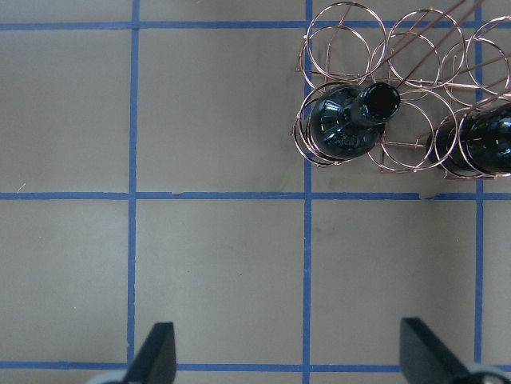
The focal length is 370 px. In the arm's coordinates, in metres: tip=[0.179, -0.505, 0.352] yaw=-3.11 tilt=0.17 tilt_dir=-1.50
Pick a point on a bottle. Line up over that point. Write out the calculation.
Bottle: pixel (350, 115)
Spot straight below the gripper: (269, 249)
Error right in the image ≈ 0.068 m
Error up in the image ≈ 0.129 m
Image right, in the arm's axes = (cos(yaw), sin(yaw)) = (cos(-3.11), sin(-3.11)) = (-1.000, -0.032)
Image up, in the arm's axes = (-sin(yaw), cos(yaw)) = (0.032, -1.000)
Move = error right * image right + error up * image up = 0.068 * (-1.000, -0.032) + 0.129 * (0.032, -1.000) = (-0.064, -0.131) m
Goal = tip + move = (0.179, -0.505) + (-0.064, -0.131) = (0.115, -0.636) m
Length of the move = sqrt((-0.064)^2 + (-0.131)^2) = 0.146 m
Lined up to begin with (within 0.02 m)? 0.146 >= 0.02, so no
